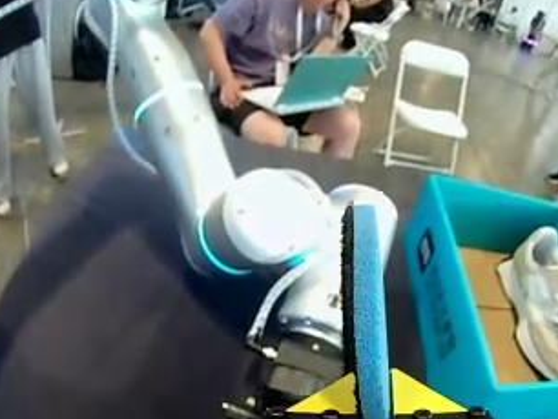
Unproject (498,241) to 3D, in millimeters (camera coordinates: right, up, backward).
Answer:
(410, -58, -635)

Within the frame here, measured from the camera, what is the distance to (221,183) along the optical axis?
18.01 inches

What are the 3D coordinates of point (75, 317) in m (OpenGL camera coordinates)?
(-0.295, -0.141, -0.472)

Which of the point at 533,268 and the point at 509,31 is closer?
the point at 533,268

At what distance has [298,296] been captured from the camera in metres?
0.39

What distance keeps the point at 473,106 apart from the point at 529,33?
4.00m

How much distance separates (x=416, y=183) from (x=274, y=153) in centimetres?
32.2

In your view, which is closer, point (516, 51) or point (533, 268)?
point (533, 268)

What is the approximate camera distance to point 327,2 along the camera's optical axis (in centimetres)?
138.4

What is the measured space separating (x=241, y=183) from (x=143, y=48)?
0.24 meters

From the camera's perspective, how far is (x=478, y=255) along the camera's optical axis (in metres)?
0.64

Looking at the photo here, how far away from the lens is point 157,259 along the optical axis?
1.876 feet

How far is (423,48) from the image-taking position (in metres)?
1.99

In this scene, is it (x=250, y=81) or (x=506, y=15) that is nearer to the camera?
(x=250, y=81)

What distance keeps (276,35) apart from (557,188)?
2.54 metres

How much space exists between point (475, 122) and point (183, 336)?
349.2 cm

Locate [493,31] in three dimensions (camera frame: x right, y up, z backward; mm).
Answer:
(3786, 3468, -5841)

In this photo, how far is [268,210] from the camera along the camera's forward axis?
398mm

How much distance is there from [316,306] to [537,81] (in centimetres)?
617.9

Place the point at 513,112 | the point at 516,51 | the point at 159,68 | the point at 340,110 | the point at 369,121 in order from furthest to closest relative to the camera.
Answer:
the point at 516,51 → the point at 513,112 → the point at 369,121 → the point at 340,110 → the point at 159,68

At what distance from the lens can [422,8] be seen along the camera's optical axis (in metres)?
6.03

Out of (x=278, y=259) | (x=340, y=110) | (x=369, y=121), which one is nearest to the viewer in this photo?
(x=278, y=259)

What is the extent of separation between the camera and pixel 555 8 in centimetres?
515.0
